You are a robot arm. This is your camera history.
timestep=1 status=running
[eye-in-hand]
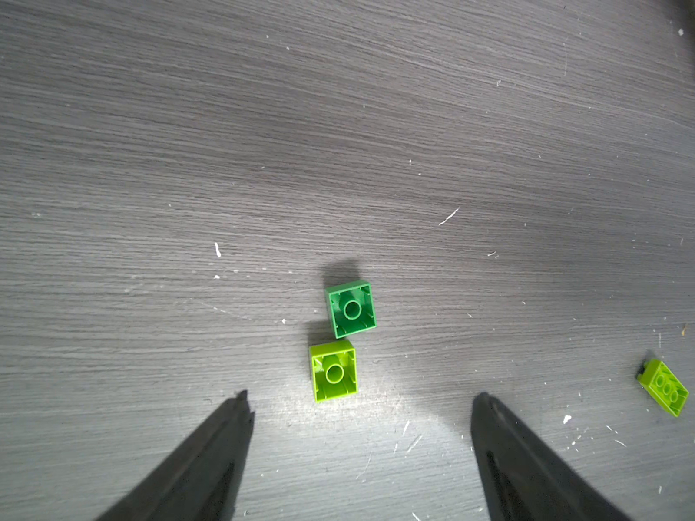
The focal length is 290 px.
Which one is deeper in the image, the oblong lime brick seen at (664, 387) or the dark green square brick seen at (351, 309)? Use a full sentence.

Of the pair the dark green square brick seen at (351, 309) and the oblong lime brick seen at (664, 387), the one farther out is the oblong lime brick.

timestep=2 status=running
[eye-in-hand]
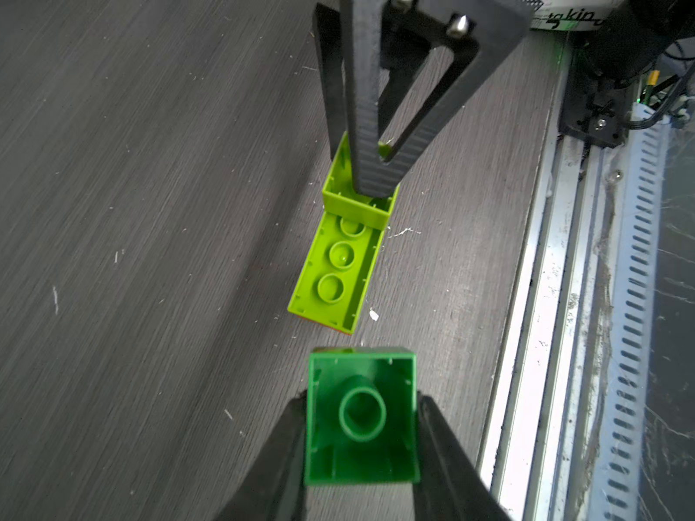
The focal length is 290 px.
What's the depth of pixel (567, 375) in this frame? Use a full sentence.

From the viewpoint of this photo, pixel (567, 375) is 252 mm away.

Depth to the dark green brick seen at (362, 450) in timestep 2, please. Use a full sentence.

Looking through the camera, the dark green brick seen at (362, 450) in timestep 2 is about 84 mm away.

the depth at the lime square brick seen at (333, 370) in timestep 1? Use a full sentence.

The estimated depth of the lime square brick seen at (333, 370) in timestep 1 from the camera is 219 mm.

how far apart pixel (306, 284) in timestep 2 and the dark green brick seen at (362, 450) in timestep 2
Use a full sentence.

Measured point to point, pixel (306, 284) in timestep 2 and the dark green brick seen at (362, 450) in timestep 2 are 70 mm apart.

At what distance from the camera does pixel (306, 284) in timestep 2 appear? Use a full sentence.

From the lens, pixel (306, 284) in timestep 2 is about 136 mm away.

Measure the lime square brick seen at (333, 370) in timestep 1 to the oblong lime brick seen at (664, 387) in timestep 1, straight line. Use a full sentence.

The real-world distance between the lime square brick seen at (333, 370) in timestep 1 and the oblong lime brick seen at (664, 387) in timestep 1 is approximately 389 mm.

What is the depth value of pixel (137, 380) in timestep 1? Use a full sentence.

The distance between the camera and pixel (137, 380) in timestep 1 comes out to 201 mm.

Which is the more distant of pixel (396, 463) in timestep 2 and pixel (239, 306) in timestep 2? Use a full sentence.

Checking pixel (396, 463) in timestep 2 against pixel (239, 306) in timestep 2, the farther from the camera turns out to be pixel (239, 306) in timestep 2.

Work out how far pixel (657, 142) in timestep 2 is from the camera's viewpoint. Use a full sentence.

Seen from the camera, pixel (657, 142) in timestep 2 lies at a depth of 309 mm.

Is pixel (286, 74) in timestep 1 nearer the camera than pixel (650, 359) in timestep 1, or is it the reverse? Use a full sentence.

Of pixel (286, 74) in timestep 1 and pixel (650, 359) in timestep 1, the shallower in depth is pixel (286, 74) in timestep 1.

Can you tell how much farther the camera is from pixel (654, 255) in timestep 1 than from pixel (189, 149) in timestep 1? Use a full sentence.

The additional distance from the camera to pixel (654, 255) in timestep 1, beyond pixel (189, 149) in timestep 1, is 120 mm.

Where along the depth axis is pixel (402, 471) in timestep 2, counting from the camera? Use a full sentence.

In camera coordinates, pixel (402, 471) in timestep 2 has a depth of 78 mm.

